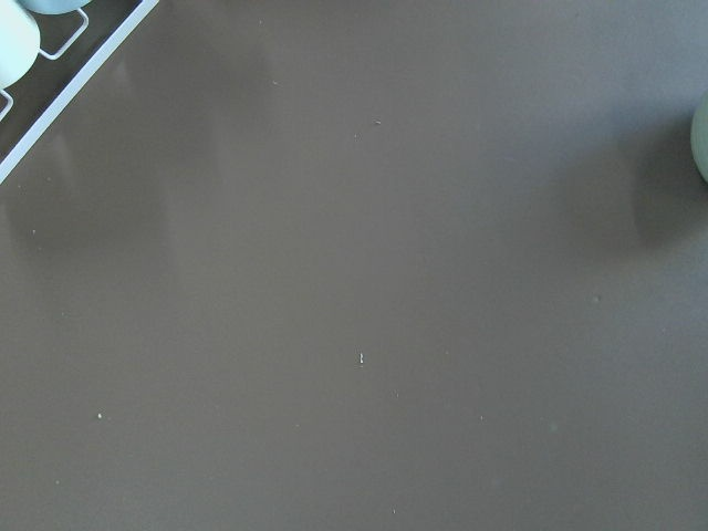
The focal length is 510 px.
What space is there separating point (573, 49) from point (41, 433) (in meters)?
0.531

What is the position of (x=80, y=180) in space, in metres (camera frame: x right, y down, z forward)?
(-0.217, -0.069, 0.406)

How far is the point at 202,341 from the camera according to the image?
40.4cm

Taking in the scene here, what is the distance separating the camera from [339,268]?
414mm

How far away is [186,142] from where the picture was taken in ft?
1.353

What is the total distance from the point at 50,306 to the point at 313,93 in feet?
0.878

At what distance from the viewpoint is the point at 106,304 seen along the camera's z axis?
0.402m

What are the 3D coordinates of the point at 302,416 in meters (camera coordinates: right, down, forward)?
(-0.041, 0.117, 0.406)

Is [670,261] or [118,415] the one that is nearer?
[118,415]

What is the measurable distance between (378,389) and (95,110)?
318 millimetres

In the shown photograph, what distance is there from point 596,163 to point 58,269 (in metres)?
0.445

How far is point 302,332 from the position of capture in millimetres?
409

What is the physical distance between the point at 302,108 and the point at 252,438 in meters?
0.266

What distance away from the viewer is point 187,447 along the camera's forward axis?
0.399 meters

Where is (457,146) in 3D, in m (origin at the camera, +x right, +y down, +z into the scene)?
(0.085, -0.101, 0.426)

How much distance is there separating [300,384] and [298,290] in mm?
74

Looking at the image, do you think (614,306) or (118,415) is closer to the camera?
(118,415)

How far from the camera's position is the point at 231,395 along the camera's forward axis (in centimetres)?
40.3

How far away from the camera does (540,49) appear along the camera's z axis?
17.11 inches

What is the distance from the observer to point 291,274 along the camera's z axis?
411 mm

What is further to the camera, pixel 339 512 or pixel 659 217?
pixel 659 217
